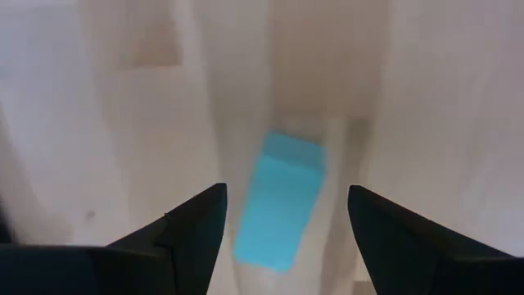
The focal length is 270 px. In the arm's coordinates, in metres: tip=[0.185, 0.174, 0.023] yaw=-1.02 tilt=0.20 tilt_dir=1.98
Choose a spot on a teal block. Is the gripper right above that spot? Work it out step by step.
Teal block: pixel (282, 201)
Where the gripper would land: (292, 182)
Offset right in the image ≈ -0.004 m
Offset up in the image ≈ -0.010 m
Image right, in the arm's axes = (cos(yaw), sin(yaw)) = (cos(-1.02), sin(-1.02)) = (0.523, -0.852)
Image up, in the arm's axes = (-sin(yaw), cos(yaw)) = (0.852, 0.523)
Move = offset right * image right + offset up * image up = -0.004 * (0.523, -0.852) + (-0.010) * (0.852, 0.523) = (-0.011, -0.002) m
New position = tip + move = (0.185, 0.174) + (-0.011, -0.002) = (0.174, 0.172) m
Length of the move = sqrt((-0.011)^2 + (-0.002)^2) = 0.011 m
Lined up (within 0.02 m)? 0.011 < 0.02, so yes
